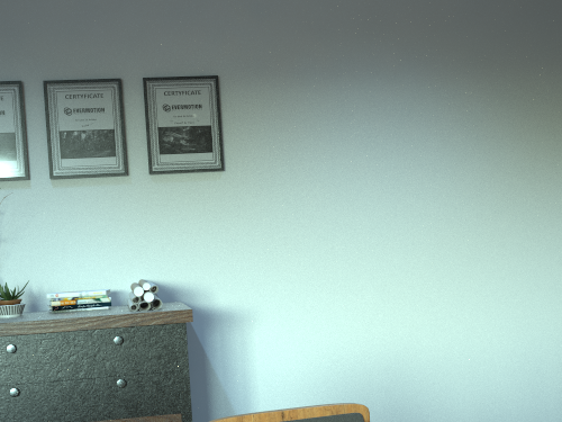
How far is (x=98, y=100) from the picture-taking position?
503 centimetres

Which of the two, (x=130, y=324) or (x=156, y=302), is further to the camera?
(x=156, y=302)

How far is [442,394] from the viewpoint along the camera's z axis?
530cm

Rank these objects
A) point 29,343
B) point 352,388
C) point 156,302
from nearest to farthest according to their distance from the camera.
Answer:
point 29,343 → point 156,302 → point 352,388

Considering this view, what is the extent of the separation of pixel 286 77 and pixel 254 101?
0.69ft

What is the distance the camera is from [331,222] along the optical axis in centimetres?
523

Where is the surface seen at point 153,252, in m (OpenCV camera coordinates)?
(-0.65, 0.21, 5.06)

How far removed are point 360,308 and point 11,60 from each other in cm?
216

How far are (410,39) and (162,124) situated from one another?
139 cm

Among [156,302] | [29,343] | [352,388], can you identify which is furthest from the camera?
[352,388]

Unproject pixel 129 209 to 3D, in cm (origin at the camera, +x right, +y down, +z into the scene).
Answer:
(-76, 0, 505)

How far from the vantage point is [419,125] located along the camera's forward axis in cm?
533

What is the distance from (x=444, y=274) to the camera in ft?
17.5

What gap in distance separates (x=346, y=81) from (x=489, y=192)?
98 cm

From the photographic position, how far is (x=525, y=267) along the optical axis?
5.40m

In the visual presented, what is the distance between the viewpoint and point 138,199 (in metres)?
5.06

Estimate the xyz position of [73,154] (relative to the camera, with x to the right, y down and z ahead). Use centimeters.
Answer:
(-103, -28, 500)

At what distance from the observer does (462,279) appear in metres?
5.34

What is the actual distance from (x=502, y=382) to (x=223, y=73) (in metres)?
2.23

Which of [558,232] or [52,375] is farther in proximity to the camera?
[558,232]

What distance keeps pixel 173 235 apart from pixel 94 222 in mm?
398

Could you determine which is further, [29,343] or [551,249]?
[551,249]

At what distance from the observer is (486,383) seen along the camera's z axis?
5341 mm
